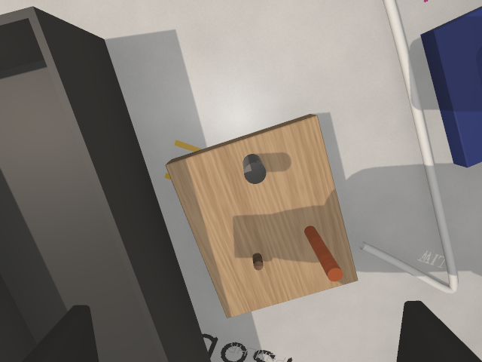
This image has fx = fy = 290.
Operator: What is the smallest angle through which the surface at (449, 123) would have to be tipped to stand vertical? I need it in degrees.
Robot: 0
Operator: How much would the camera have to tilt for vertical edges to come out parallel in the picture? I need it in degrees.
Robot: 74
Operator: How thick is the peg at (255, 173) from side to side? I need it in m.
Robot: 0.010
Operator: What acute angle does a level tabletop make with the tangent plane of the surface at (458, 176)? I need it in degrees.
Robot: 0
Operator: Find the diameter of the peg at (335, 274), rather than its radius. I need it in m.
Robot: 0.006
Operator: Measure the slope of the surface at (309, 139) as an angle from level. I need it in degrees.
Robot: 0
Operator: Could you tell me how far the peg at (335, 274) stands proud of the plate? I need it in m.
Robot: 0.041
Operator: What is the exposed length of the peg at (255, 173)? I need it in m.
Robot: 0.021
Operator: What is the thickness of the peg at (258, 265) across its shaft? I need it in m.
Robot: 0.005
